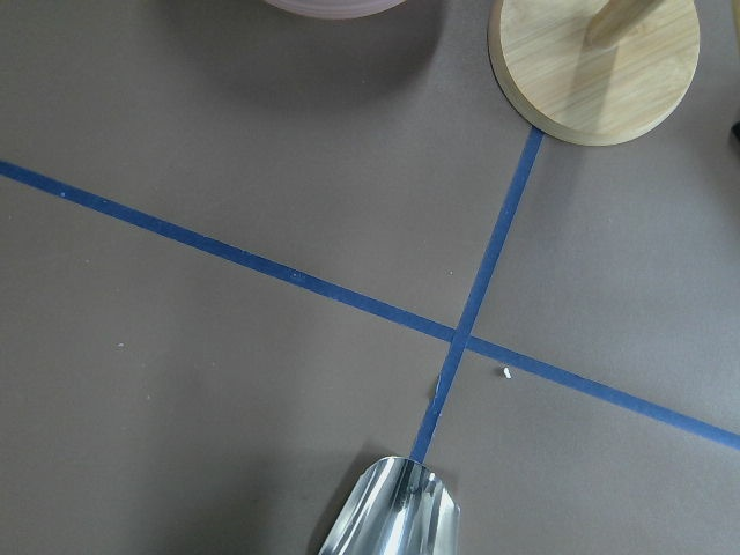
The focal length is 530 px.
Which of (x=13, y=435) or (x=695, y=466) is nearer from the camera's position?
(x=13, y=435)

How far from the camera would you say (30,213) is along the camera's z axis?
358 millimetres

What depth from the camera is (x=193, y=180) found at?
364 millimetres

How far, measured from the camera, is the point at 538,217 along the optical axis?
377mm

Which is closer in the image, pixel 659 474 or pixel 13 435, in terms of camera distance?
pixel 13 435

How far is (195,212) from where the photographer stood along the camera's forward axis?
364mm

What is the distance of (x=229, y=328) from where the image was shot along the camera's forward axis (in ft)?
1.189

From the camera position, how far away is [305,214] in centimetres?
36.8

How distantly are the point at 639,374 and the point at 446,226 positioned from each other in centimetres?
17.2

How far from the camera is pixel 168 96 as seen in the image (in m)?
0.365

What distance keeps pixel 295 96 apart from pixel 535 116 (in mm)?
167

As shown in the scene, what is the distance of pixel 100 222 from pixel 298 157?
141 millimetres

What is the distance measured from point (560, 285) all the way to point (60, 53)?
0.379 meters

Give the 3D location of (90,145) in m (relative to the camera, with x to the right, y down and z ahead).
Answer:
(-0.190, -0.088, 0.361)

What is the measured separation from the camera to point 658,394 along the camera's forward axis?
0.378 metres

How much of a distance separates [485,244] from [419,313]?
0.067m

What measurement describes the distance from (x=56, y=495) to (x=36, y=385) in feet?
0.242

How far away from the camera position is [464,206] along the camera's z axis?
14.73 inches

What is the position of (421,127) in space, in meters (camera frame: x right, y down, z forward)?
(0.035, -0.104, 0.374)

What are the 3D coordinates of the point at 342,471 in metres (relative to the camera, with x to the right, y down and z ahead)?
(-0.019, 0.133, 0.364)
